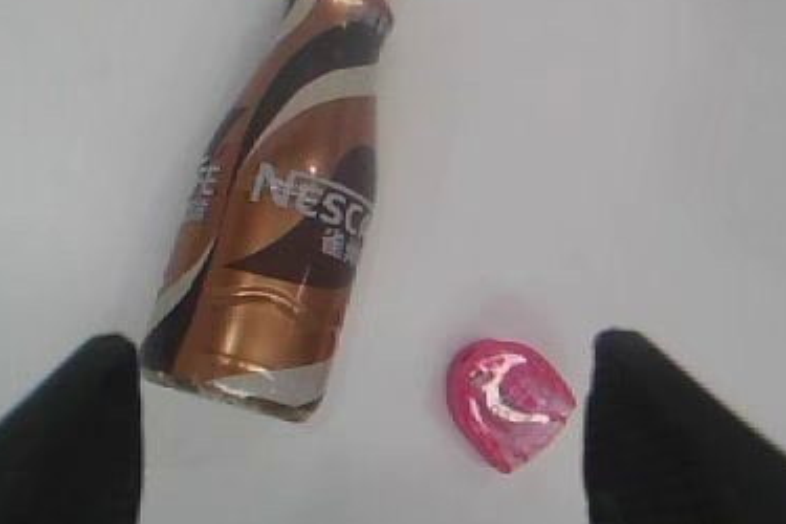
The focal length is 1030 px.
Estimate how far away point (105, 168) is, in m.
0.350
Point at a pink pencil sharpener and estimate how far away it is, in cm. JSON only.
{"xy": [510, 403], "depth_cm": 34.6}
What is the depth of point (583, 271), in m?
0.374
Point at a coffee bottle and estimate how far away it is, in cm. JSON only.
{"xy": [284, 233], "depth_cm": 29.9}
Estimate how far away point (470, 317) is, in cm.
36.4
